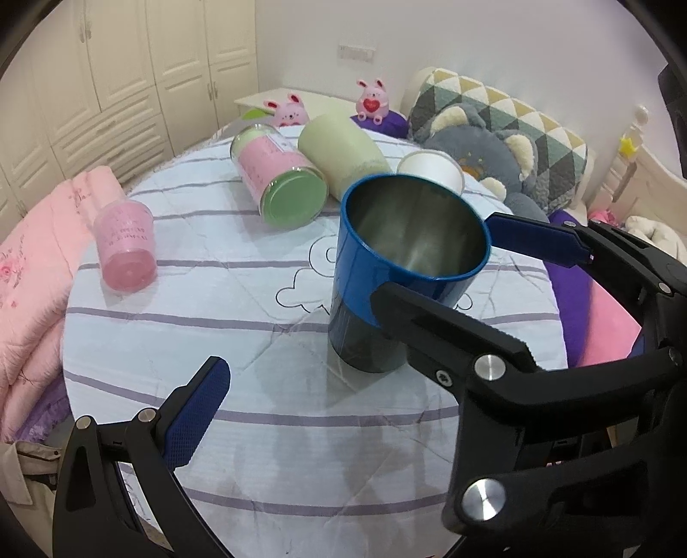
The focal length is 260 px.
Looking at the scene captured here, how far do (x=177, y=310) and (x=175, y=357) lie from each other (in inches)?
1.65

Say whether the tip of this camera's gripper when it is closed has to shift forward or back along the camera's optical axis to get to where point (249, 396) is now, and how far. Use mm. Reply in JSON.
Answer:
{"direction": "forward", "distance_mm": 23}

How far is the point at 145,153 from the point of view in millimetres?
1260

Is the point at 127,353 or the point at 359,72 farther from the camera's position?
the point at 359,72

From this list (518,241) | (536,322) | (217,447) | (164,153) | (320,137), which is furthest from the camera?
(164,153)

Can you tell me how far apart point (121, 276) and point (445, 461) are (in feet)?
0.926

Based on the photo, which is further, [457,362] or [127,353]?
[127,353]

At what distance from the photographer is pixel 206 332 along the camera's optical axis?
17.9cm

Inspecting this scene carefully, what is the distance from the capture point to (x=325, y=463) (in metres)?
0.130

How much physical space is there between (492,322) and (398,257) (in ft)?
0.403

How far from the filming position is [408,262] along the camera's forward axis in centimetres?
13.1

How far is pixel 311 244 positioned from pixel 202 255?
0.334ft

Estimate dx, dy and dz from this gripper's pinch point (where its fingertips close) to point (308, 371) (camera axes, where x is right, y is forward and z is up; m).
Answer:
(-0.019, 0.036, -0.023)

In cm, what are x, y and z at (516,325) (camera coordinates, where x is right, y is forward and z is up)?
(15.4, 18.9, -3.7)

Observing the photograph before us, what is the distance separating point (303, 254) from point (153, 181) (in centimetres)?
27.8

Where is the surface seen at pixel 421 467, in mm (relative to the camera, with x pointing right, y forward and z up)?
(51, 128, -113)

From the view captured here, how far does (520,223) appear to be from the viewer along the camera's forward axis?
0.106 m

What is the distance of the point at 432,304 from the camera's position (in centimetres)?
7.1

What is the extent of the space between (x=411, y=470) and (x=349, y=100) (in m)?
1.586

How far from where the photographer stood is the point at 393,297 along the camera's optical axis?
0.260 ft

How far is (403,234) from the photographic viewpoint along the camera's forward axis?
5.11 inches

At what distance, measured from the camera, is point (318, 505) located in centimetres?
11.3

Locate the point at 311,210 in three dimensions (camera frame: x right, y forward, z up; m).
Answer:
(-0.024, 0.240, 0.067)

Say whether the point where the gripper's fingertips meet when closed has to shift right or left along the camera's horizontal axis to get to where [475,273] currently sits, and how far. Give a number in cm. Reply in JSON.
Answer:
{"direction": "right", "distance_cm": 5.2}

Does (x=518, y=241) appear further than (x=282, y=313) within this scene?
No

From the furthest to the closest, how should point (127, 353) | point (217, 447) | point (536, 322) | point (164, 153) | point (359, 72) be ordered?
point (164, 153) → point (359, 72) → point (536, 322) → point (127, 353) → point (217, 447)

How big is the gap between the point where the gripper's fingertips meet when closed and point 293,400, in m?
0.053
